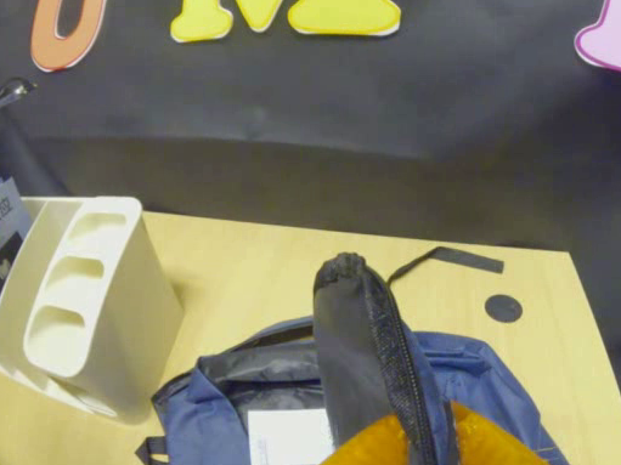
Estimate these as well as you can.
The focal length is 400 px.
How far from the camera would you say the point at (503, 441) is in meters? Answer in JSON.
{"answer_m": 0.094}
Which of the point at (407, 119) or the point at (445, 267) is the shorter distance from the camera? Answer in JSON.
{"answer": "point at (407, 119)"}
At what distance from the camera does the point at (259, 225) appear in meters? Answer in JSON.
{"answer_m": 0.734}
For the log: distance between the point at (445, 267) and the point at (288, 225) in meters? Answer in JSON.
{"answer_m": 0.288}
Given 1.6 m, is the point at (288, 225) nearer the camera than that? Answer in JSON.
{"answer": true}
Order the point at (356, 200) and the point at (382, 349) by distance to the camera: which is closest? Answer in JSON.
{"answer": "point at (382, 349)"}
